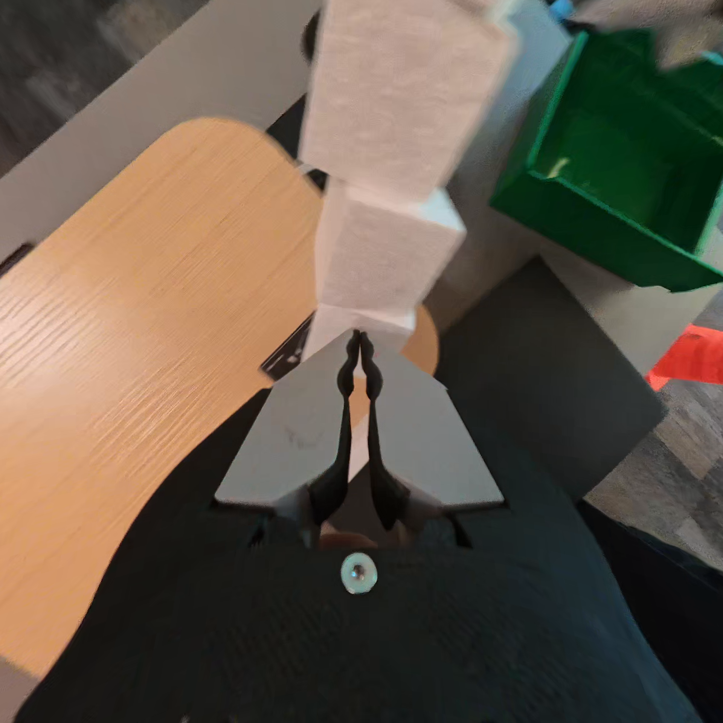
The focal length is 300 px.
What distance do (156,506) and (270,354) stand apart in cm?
14.8

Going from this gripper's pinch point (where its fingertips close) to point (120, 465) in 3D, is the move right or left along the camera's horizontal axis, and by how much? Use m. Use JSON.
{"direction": "left", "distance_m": 0.152}

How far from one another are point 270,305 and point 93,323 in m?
0.104

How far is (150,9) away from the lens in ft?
3.466

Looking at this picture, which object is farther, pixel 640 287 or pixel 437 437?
pixel 640 287

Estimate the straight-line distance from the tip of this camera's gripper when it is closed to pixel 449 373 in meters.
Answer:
0.278

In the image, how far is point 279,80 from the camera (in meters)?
0.375

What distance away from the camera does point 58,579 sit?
0.617 ft

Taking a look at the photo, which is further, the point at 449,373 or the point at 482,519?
the point at 449,373

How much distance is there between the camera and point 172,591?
4.8 cm

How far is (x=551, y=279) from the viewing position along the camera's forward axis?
0.419 metres

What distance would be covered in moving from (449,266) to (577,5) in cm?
25.3

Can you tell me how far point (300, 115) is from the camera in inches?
14.95

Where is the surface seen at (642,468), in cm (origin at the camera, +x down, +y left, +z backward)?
(48.6, -127.4, -137.7)

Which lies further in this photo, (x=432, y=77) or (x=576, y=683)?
(x=432, y=77)

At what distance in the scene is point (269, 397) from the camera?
92 millimetres

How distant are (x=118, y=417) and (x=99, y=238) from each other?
10.9 cm

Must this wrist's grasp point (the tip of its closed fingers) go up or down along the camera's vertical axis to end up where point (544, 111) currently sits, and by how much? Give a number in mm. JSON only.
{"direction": "up", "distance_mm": 257}

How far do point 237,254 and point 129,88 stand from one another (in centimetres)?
34.8

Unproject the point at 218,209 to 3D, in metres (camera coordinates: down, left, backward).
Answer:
(-0.097, 0.091, -0.193)

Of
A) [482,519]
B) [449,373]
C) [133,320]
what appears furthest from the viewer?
[449,373]

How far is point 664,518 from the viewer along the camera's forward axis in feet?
4.587

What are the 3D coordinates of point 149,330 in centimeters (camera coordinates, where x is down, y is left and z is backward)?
(-2.0, 13.2, -19.0)

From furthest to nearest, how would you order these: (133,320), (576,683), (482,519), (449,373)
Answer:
(449,373), (133,320), (482,519), (576,683)

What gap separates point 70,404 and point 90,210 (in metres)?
0.116

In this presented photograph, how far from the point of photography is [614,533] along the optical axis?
37.3 cm

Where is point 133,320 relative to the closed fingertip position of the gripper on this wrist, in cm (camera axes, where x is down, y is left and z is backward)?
(-1.0, 14.1, -3.5)
